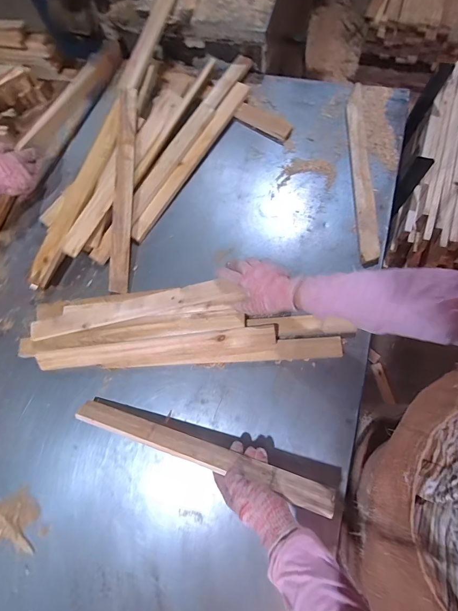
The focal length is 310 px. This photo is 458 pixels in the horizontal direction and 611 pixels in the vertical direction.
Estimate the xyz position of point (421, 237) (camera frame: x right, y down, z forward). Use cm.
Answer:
(40.2, -14.2, 65.4)

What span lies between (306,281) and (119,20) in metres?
0.822

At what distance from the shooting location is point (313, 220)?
2.257 feet

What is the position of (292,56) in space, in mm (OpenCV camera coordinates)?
(201, -781, 990)

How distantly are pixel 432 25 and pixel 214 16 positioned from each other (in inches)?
40.83

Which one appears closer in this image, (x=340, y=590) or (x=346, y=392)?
(x=340, y=590)

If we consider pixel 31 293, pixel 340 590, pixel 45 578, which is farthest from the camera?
pixel 31 293

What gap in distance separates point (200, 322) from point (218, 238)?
7.70 inches

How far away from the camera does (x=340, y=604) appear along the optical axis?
1.119 ft

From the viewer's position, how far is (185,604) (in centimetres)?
51.8

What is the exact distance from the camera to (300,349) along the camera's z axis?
0.606m

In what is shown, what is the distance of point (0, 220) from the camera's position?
76.5 cm

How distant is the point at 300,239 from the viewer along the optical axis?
674 mm

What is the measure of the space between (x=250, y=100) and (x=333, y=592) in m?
0.931

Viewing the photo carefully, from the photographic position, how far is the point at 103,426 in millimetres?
573

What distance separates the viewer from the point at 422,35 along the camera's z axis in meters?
1.250

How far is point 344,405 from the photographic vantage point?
0.586 metres

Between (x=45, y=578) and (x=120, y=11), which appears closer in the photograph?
(x=45, y=578)

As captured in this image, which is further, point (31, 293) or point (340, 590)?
point (31, 293)

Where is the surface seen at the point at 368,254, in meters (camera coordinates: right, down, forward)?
(0.281, -0.103, 0.633)

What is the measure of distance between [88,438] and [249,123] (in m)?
0.791

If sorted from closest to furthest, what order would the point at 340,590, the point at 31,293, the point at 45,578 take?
the point at 340,590
the point at 45,578
the point at 31,293

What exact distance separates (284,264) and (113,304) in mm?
361
